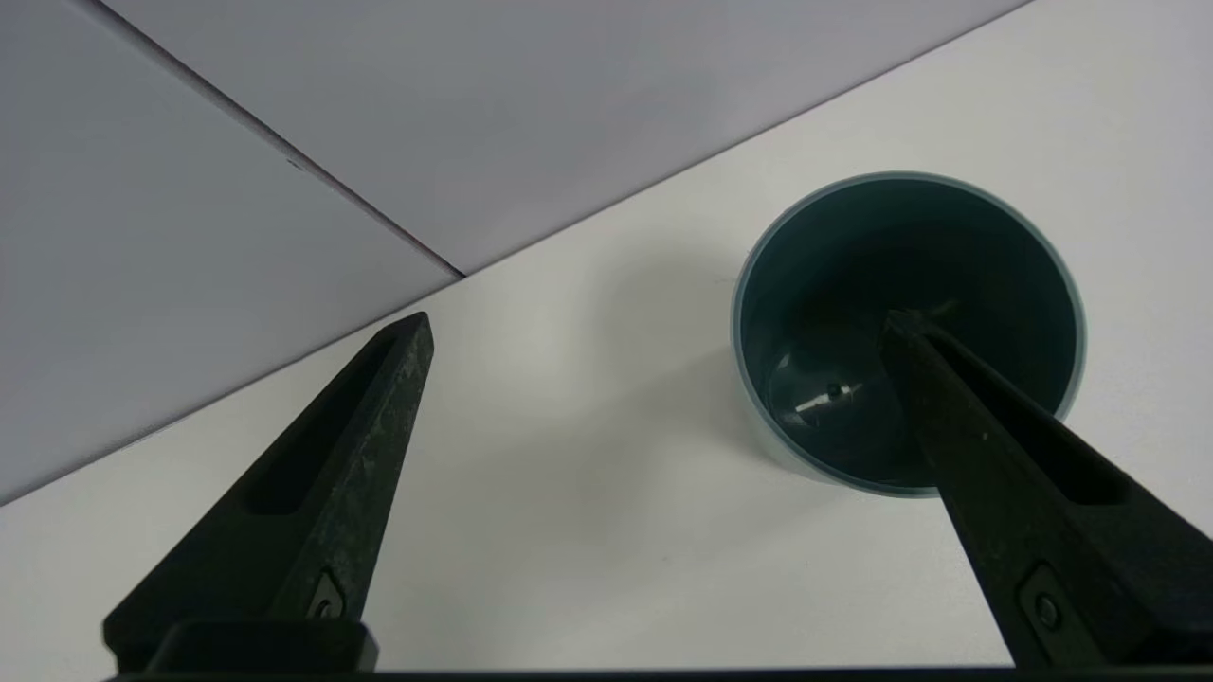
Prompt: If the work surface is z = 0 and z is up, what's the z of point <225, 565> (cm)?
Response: 18.8

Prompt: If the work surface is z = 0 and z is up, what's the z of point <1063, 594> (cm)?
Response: 15.9

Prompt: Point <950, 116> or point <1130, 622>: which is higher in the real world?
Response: point <1130, 622>

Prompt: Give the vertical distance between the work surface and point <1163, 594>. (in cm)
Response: 16.9

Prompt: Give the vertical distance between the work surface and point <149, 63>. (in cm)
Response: 15.8

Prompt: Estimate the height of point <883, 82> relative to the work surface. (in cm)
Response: 0.0

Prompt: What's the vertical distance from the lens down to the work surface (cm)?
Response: 24.8

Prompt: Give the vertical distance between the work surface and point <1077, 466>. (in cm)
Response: 15.2

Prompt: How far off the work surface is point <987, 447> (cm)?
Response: 14.9

